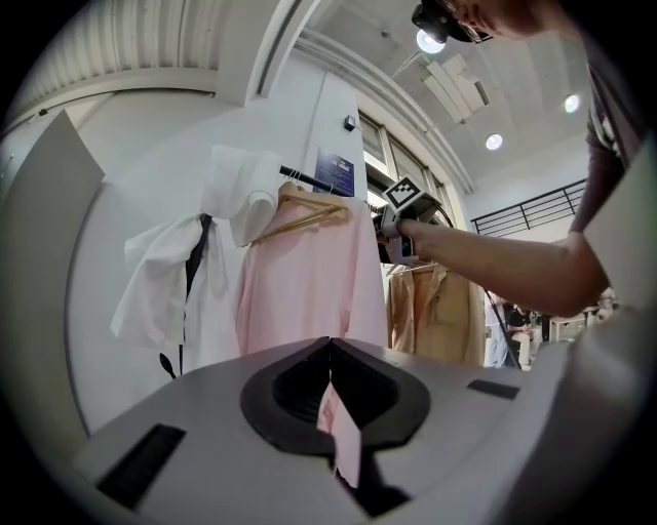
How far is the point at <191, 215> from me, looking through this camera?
Approximately 25.3 cm.
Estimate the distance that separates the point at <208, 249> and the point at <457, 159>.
Approximately 533.4 cm.
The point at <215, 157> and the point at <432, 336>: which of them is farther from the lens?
The point at <432, 336>.
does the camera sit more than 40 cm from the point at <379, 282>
No.
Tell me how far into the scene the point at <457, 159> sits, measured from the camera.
Approximately 297.5 cm.
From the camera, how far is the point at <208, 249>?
Approximately 28.6 cm.
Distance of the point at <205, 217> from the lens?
Approximately 29.0 cm.
